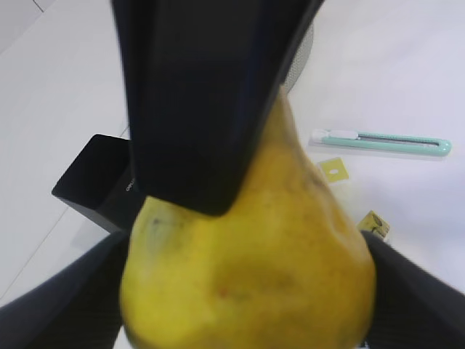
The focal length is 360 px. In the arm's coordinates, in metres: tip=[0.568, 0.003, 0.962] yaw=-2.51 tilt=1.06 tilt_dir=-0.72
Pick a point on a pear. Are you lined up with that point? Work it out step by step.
Pear: pixel (247, 276)
Going straight down, the gripper lands at: (239, 257)
Gap right in the picture ≈ 0.015 m
Gap up in the picture ≈ -0.021 m
Picture right, in the arm's axes = (cos(yaw), sin(yaw)) = (cos(-2.51), sin(-2.51)) = (-0.807, -0.590)
Picture up, in the arm's axes = (-sin(yaw), cos(yaw)) = (0.590, -0.807)
Move = gap right * picture right + gap up * picture up = 0.015 * (-0.807, -0.590) + (-0.021) * (0.590, -0.807) = (-0.024, 0.008) m
Goal = tip + move = (0.568, 0.003) + (-0.024, 0.008) = (0.544, 0.011) m
Length of the move = sqrt((-0.024)^2 + 0.008^2) = 0.025 m
Lined up (within 0.02 m)? 0.025 >= 0.02, so no
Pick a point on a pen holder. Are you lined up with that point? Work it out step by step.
Pen holder: pixel (98, 182)
Going straight down, the gripper lands at: (239, 257)
Gap right in the picture ≈ -0.176 m
Gap up in the picture ≈ 0.137 m
Picture right, in the arm's axes = (cos(yaw), sin(yaw)) = (cos(-2.51), sin(-2.51)) = (-0.807, -0.590)
Picture up, in the arm's axes = (-sin(yaw), cos(yaw)) = (0.590, -0.807)
Move = gap right * picture right + gap up * picture up = -0.176 * (-0.807, -0.590) + 0.137 * (0.590, -0.807) = (0.223, -0.007) m
Goal = tip + move = (0.568, 0.003) + (0.223, -0.007) = (0.791, -0.004) m
Length of the move = sqrt(0.223^2 + (-0.007)^2) = 0.223 m
Lined up (within 0.02 m)? 0.223 >= 0.02, so no
